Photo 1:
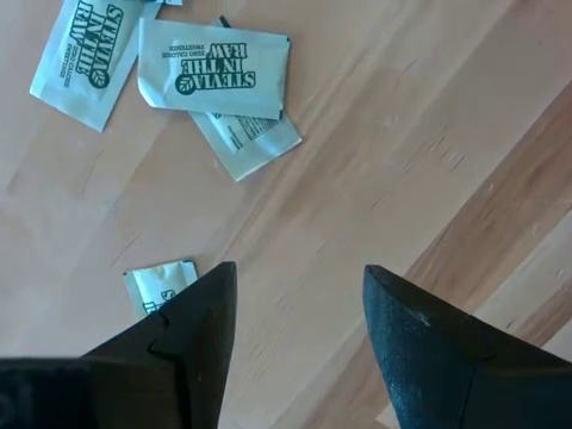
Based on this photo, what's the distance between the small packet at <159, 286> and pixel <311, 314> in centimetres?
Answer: 7.8 centimeters.
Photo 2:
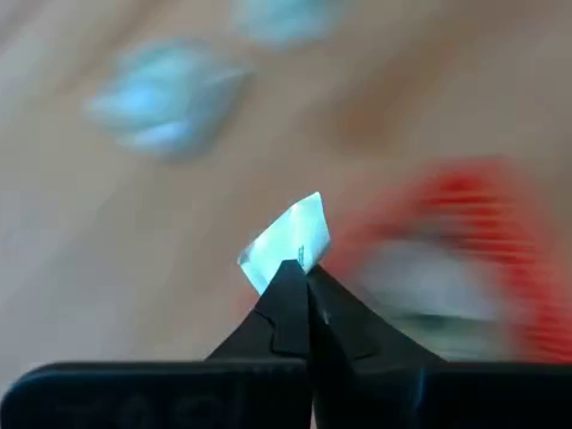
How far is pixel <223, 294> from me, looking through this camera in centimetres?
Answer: 20.4 centimeters.
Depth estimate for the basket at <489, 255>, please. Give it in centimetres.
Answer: 20.4 centimeters.
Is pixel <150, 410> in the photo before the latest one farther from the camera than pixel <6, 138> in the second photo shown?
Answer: Nope.
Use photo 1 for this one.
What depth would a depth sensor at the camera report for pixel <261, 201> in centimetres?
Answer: 18.2 centimeters.
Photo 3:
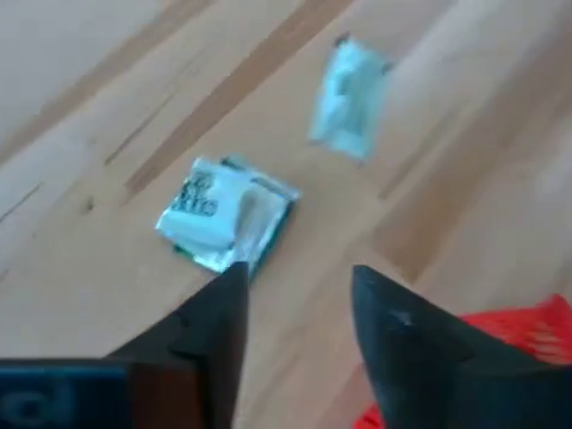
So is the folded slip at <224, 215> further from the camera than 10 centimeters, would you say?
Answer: Yep.
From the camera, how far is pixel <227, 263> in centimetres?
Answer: 17.5 centimeters.
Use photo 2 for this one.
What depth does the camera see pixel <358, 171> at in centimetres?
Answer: 20.6 centimeters.
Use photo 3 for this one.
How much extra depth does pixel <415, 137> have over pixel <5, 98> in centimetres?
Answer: 7.5 centimeters.
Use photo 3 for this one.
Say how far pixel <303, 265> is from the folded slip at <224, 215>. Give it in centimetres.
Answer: 4.8 centimeters.
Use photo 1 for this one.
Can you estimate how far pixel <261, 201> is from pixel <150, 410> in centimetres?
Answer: 13.8 centimeters.
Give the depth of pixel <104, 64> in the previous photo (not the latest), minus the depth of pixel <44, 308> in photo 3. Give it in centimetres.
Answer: 4.0 centimeters.
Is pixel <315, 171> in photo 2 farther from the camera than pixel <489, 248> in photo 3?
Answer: Nope.
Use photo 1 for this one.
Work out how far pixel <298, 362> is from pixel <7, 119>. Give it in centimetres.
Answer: 18.2 centimeters.
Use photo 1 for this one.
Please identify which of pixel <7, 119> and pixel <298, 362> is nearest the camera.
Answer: Pixel <7, 119>.
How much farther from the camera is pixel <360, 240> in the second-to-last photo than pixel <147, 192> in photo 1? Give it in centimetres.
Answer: 3.1 centimeters.
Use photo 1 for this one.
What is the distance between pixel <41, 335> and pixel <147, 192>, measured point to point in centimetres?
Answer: 9.6 centimeters.
